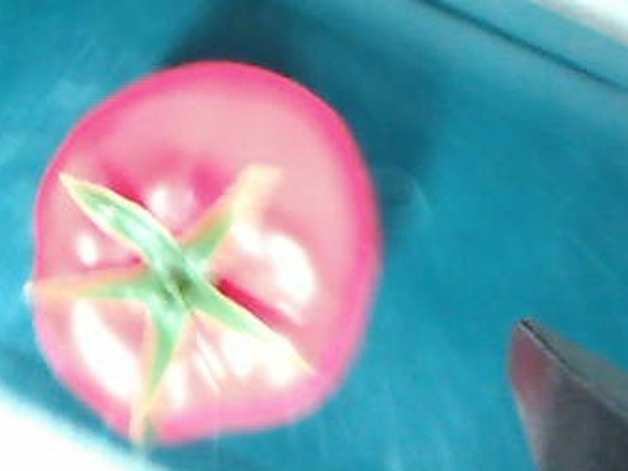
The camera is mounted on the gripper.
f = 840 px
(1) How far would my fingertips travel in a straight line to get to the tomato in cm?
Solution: 4.8
